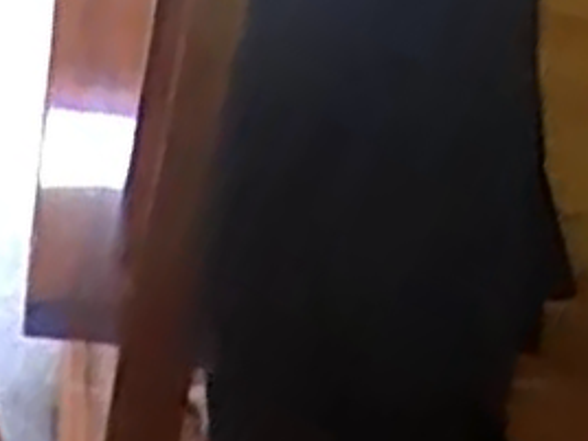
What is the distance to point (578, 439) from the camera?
1383 mm

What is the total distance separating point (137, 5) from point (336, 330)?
393 mm

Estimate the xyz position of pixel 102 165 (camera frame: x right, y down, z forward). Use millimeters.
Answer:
(-169, -48, 1439)

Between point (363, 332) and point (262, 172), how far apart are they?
132 millimetres

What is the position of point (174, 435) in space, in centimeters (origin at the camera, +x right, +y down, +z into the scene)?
(-10.0, 18.0, 136.8)

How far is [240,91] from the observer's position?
1.109 meters

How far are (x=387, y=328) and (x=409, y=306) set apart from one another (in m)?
0.027

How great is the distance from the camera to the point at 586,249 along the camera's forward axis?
119.0 centimetres

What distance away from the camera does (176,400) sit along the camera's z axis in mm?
1340

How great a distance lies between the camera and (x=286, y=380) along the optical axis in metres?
1.189

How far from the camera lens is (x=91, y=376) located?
1.732 m

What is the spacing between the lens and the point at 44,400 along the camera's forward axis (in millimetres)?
1912

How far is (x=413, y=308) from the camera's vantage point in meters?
1.114

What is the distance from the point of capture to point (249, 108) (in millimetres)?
1107

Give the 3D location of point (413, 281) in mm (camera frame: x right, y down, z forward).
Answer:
(78, 41, 1102)
